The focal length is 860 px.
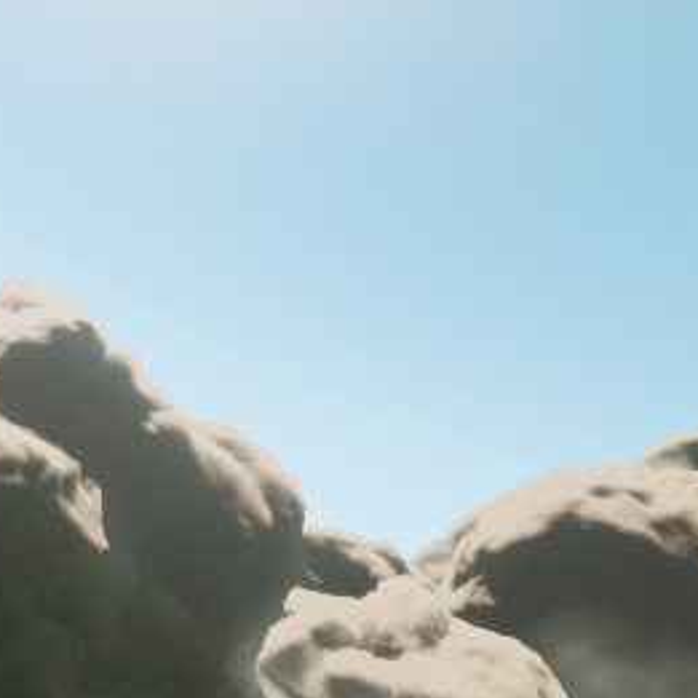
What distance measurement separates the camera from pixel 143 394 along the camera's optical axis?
67755 mm

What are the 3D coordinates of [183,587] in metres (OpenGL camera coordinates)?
(-12.30, -17.60, -61.12)

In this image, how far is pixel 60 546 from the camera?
4706cm

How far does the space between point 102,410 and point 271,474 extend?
704 inches

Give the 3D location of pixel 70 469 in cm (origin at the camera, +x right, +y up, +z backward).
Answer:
(-1697, -748, -5011)

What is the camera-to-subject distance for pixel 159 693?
5549 cm

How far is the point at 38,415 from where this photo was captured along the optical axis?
5402 centimetres

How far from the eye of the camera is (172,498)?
6504 centimetres

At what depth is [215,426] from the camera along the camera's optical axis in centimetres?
7673

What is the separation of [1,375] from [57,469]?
955 cm

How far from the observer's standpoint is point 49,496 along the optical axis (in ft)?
153

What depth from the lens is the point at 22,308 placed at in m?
76.7

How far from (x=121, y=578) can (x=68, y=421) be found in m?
11.3

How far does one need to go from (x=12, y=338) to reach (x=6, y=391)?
4925mm

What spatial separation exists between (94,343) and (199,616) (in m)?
21.6

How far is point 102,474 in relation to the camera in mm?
56687

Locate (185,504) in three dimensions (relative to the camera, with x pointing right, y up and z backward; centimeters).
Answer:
(-1315, -1255, -6650)
